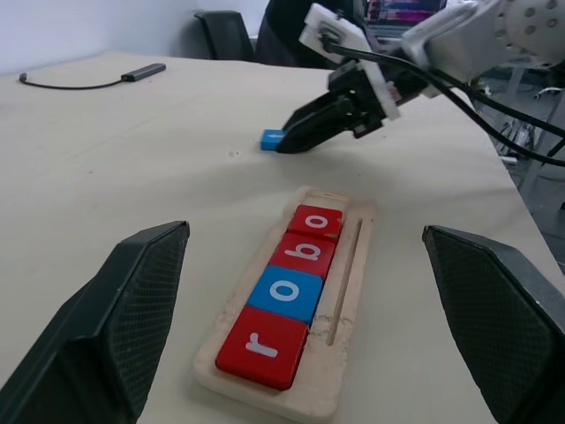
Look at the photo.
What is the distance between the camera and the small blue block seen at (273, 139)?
33.6 centimeters

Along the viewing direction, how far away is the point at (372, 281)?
18.9 centimeters

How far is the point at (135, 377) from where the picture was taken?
6.7 centimeters

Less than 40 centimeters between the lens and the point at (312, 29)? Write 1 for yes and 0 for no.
1

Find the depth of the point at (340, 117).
29.9 centimeters

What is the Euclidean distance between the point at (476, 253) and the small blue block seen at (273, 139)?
27.7 centimeters

